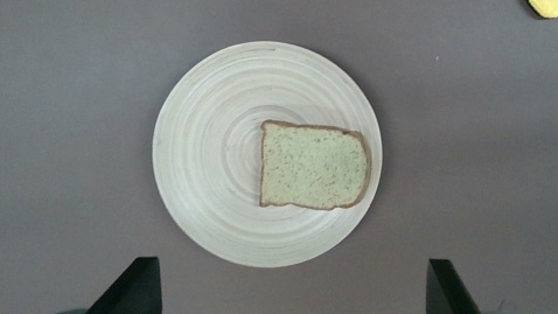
the plate width, estimated - 304mm
range to the plate - 599mm
